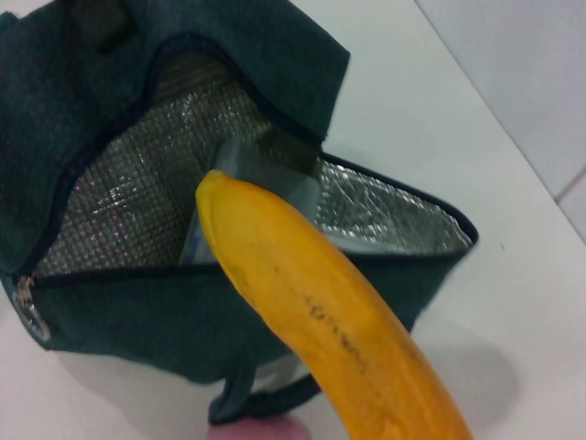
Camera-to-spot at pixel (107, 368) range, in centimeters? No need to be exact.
~38 centimeters
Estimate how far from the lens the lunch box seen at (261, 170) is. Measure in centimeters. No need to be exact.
~32 centimeters
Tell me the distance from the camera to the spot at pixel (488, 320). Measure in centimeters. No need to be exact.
~43 centimeters
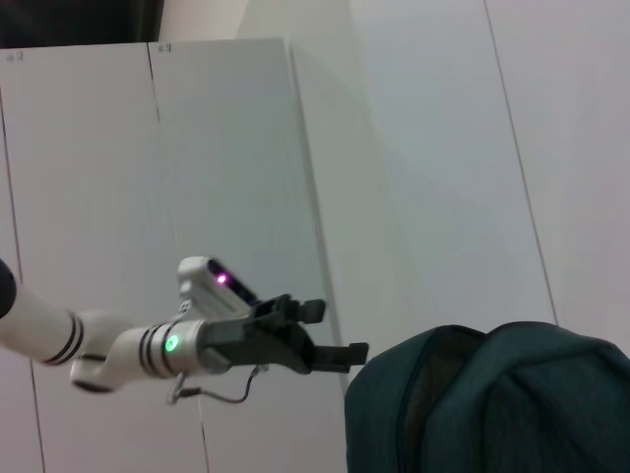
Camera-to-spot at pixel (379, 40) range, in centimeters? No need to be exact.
~110 centimeters
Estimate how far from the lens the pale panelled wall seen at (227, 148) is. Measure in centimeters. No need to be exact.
~156 centimeters
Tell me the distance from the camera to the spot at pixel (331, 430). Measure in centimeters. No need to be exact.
~153 centimeters
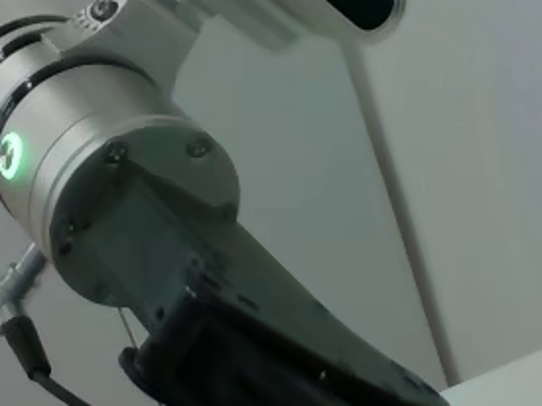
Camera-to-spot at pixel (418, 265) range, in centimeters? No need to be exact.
~142 centimeters
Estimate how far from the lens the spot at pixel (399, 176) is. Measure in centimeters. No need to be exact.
~133 centimeters
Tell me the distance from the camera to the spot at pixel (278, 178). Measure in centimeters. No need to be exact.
~146 centimeters
